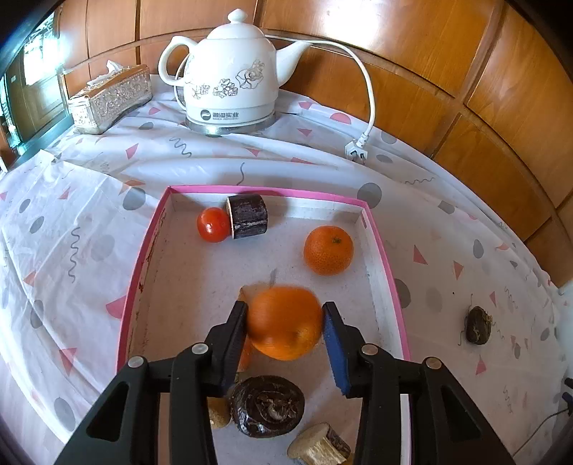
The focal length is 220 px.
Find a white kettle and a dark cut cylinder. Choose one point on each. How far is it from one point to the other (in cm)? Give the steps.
White kettle: pixel (231, 72), depth ≈ 20.8 cm
Dark cut cylinder: pixel (248, 215), depth ≈ 16.4 cm
Difference in the image plane ≈ 20.6 cm
Depth difference = 20.8 - 16.4 = 4.4 cm
Straight-line distance = √(difference in the image plane² + depth difference²) = √(20.6² + 4.4²) = 21.1 cm
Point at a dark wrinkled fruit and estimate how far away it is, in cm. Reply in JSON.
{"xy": [268, 406], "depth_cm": 10.1}
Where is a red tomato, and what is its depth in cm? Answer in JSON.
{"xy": [213, 224], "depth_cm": 16.4}
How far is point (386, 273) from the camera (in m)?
0.162
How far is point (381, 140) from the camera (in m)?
0.328
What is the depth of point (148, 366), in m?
0.062
